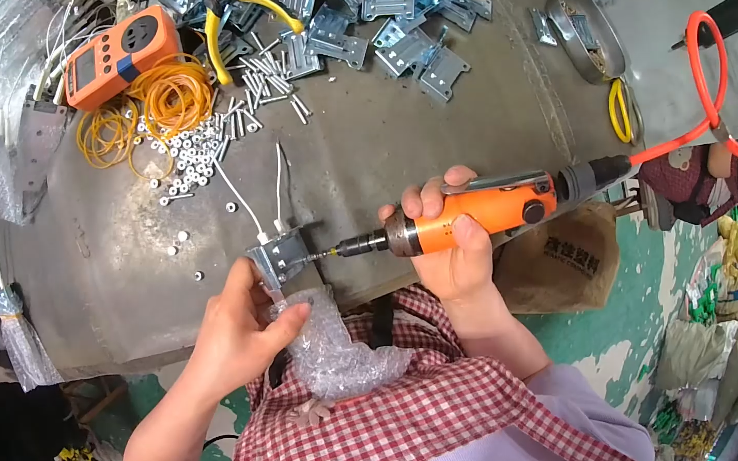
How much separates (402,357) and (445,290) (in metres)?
0.074

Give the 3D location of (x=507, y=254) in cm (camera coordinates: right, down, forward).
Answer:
(53.0, 9.6, 112.3)

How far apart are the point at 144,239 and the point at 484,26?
0.462m

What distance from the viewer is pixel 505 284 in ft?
3.473

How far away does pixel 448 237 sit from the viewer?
0.235 metres

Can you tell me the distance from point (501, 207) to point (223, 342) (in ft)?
0.754

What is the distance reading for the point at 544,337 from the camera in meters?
1.239

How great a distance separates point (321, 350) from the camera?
9.39 inches

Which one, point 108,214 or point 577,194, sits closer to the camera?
point 577,194

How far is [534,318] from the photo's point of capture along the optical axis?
1217 millimetres

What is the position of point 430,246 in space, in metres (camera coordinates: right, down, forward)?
(0.047, 0.012, 0.240)

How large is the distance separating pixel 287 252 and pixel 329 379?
110mm

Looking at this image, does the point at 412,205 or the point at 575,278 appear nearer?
the point at 412,205

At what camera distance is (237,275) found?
0.753 ft

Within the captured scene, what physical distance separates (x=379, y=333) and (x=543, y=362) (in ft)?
0.694

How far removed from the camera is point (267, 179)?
0.282m

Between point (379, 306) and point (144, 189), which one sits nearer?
point (144, 189)

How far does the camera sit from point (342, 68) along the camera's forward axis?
291 millimetres

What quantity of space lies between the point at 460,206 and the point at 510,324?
16.4cm

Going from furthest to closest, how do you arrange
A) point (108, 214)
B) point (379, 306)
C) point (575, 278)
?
point (575, 278) → point (379, 306) → point (108, 214)

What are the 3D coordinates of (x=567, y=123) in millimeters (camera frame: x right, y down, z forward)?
(270, -133, 344)

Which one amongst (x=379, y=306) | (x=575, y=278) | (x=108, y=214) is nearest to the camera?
(x=108, y=214)

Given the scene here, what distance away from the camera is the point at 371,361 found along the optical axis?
26.0cm
